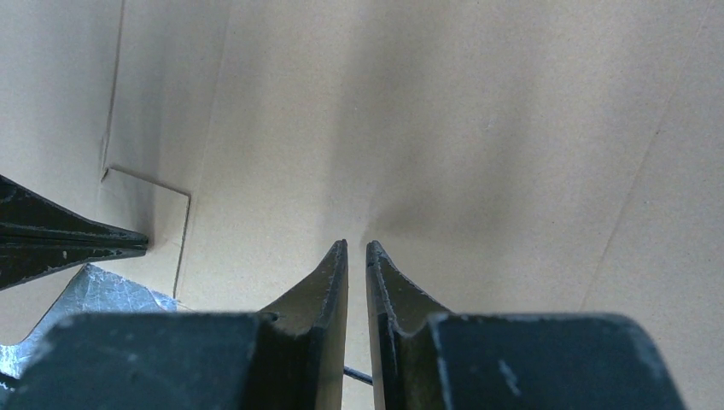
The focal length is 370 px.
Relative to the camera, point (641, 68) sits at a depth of 0.128 metres.
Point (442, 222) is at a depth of 0.154 metres.
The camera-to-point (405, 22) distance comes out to 0.147 metres.
